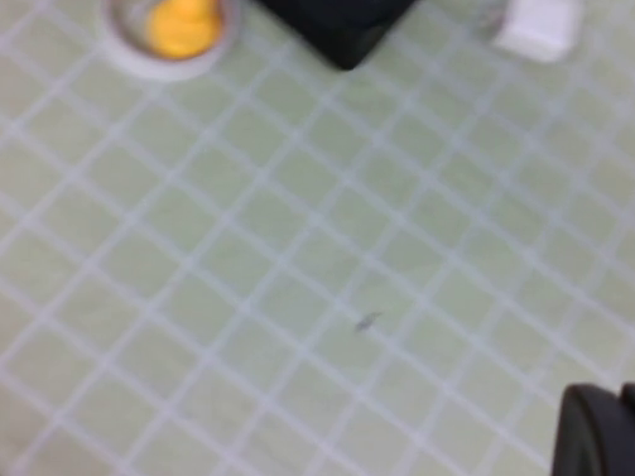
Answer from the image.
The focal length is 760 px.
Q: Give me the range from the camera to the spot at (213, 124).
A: 20.8 inches
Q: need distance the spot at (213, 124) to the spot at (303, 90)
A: 2.8 inches
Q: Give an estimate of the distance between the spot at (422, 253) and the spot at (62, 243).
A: 9.5 inches
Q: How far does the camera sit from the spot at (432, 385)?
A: 20.3 inches
